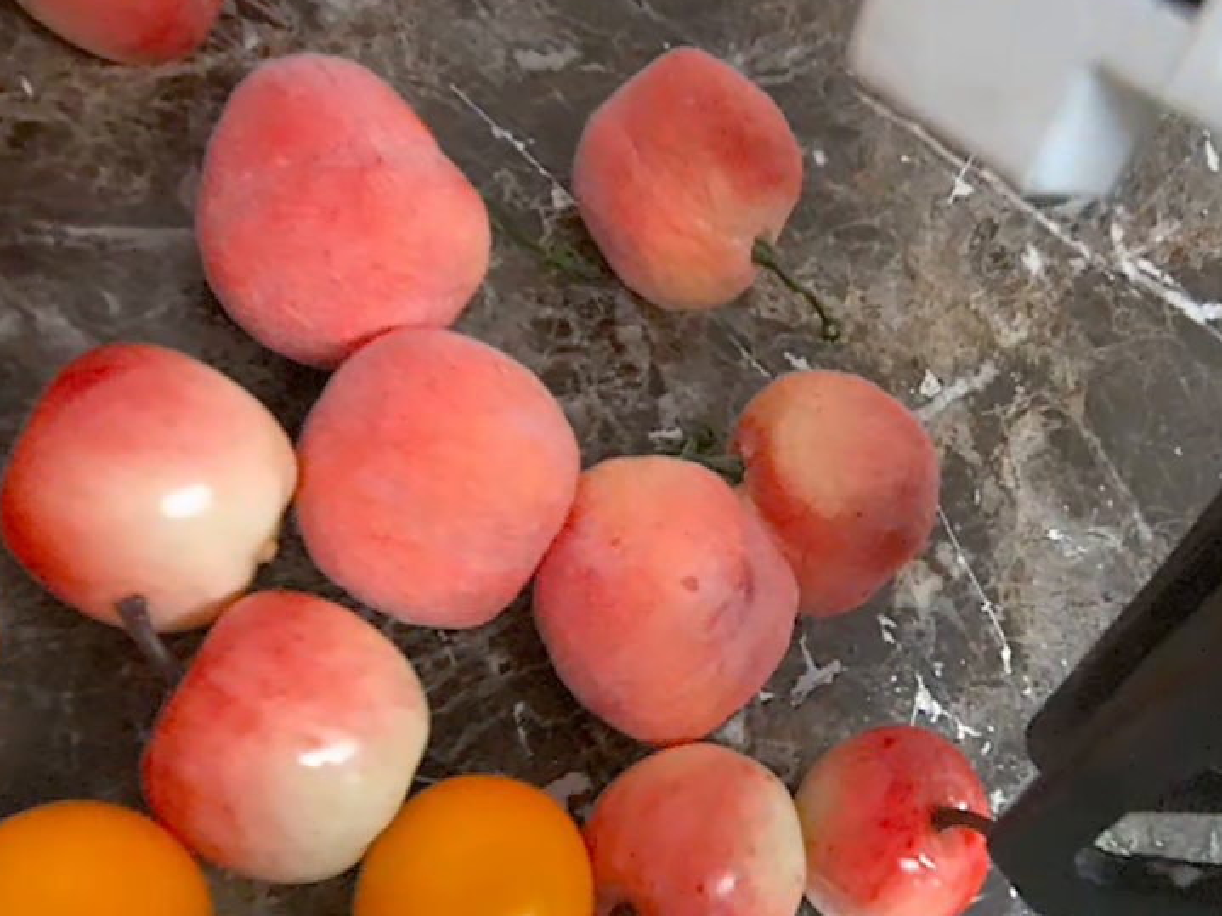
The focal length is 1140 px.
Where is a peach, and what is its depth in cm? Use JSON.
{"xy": [434, 500], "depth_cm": 15.9}
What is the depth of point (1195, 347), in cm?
33.8
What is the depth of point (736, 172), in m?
0.21
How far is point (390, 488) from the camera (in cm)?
15.8
